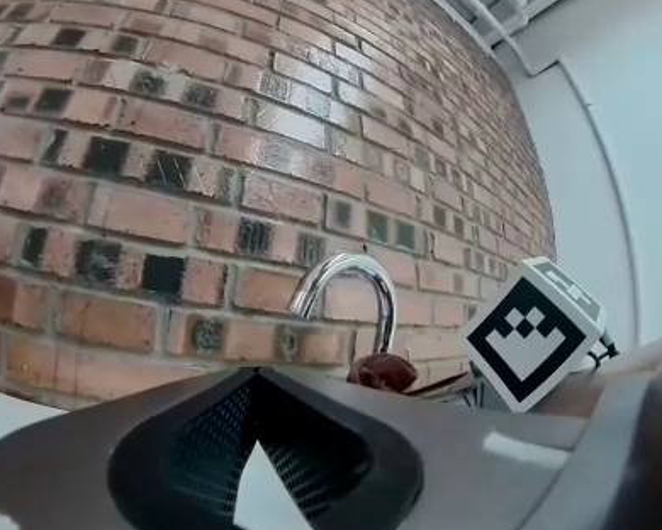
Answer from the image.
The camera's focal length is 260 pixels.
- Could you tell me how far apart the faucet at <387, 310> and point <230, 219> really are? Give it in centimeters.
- Looks like 21.2 cm.
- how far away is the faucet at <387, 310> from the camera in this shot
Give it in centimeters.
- Looks like 30.4 cm.
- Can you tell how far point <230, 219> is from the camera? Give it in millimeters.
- I'd say 279 mm.
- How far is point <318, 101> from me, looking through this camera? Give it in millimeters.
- That's 378 mm.
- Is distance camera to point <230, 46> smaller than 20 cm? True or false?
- false
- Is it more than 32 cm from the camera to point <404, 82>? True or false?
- true
